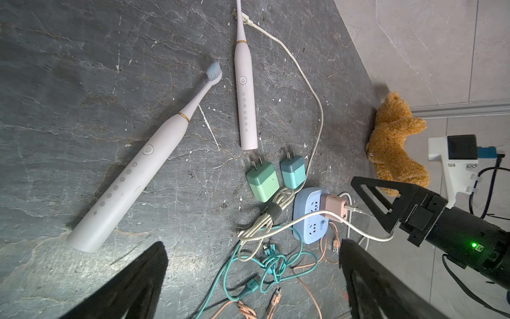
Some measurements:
Q1. Pulling the big toothbrush at (96, 226) to centre it in the picture: is the trailing edge its left or right side?
A1. Left.

Q2. If an ultrasonic sensor beside the lens pinged both, which echo would return first: the big toothbrush at (96, 226) or the green adapter at (263, 180)?
A2. The big toothbrush.

Q3. In this photo, which edge of the big toothbrush at (96, 226) faces toward the green adapter at (263, 180): right or left?
A3. Right.

Q4. In 'the big toothbrush at (96, 226) is ___ the camera than the power strip at (312, 227)', which phrase, farther from or closer to, would make the sentence right?
A4. Closer to.

